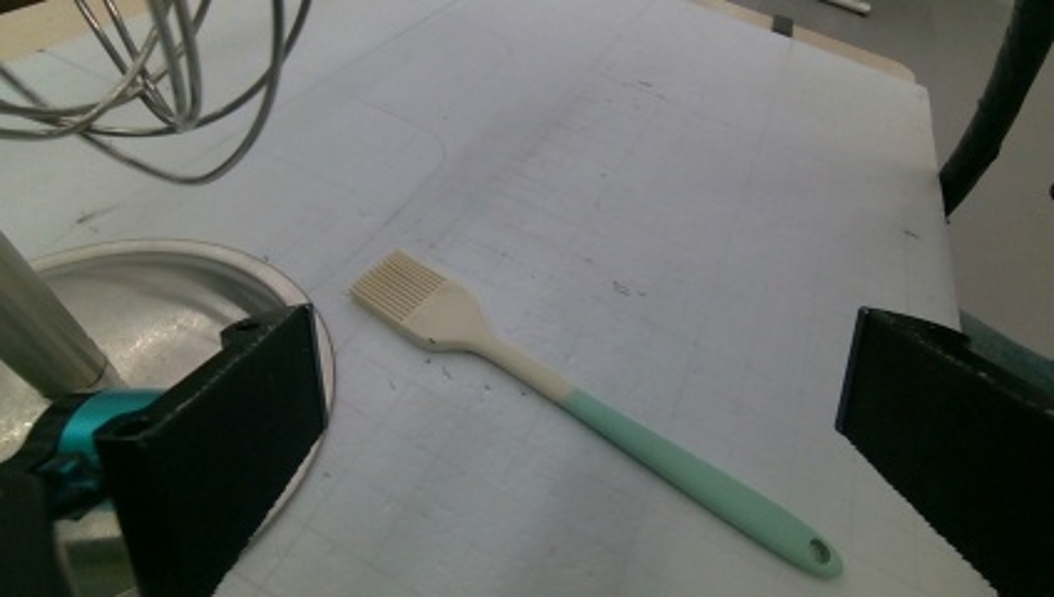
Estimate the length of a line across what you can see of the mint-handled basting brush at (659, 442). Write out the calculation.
Actual size: about 19.6 cm
Opposite edges: (369, 273), (828, 542)
Size in the image = sqrt((828 - 369)^2 + (542 - 273)^2) = 532 px
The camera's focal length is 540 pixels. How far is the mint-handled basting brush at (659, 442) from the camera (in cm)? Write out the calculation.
Distance = focal length * actual size / size in the image = 540 * 19.6 / 532 = 19.9 cm
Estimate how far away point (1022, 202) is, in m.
1.652
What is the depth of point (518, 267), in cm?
24.8
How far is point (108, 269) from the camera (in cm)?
20.5
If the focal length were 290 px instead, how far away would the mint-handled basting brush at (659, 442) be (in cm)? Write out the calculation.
Distance = focal length * actual size / size in the image = 290 * 19.6 / 532 = 10.7 cm
